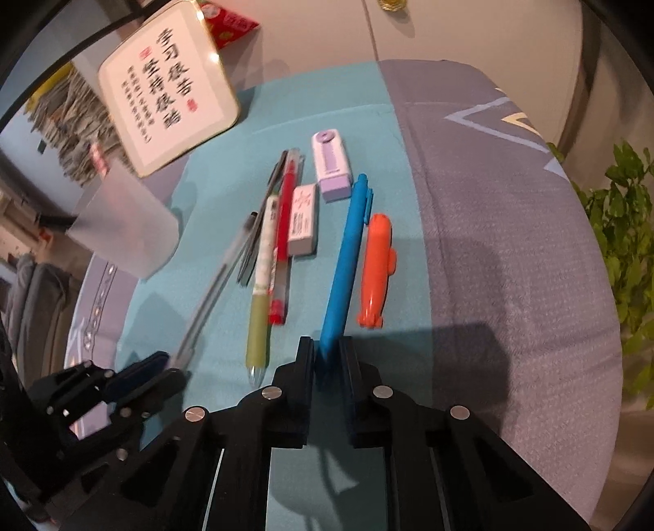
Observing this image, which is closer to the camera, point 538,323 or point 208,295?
point 538,323

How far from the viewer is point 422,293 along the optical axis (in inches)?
5.03

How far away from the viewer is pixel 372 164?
176mm

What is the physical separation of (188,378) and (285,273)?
0.097 m

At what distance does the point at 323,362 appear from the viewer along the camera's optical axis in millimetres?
120

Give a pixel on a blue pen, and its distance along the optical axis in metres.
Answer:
[343, 261], 0.139 metres

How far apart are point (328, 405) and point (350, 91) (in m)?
0.315

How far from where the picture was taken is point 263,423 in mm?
65

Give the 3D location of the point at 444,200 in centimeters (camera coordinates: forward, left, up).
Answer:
(14.8, -7.9, 5.2)

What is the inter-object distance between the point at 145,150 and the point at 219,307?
0.302 metres

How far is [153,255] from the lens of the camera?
0.180 metres

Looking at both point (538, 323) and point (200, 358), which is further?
point (200, 358)

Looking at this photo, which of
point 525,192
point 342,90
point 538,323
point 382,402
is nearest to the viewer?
point 382,402

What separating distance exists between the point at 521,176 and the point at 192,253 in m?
0.273

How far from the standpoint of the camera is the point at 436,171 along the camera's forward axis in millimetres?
159

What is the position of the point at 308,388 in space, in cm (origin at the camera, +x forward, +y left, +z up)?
(8.5, 0.6, -3.9)

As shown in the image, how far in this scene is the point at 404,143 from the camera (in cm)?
17.9

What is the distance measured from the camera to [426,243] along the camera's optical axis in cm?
13.9
